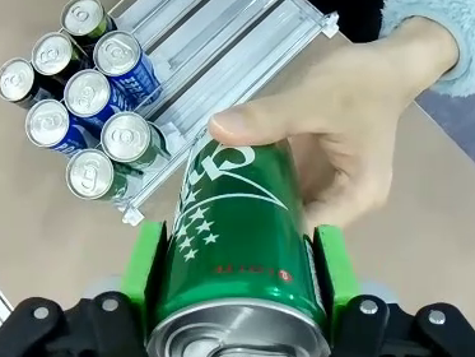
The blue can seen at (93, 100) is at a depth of 0.47m.
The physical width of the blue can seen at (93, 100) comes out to 0.06m.
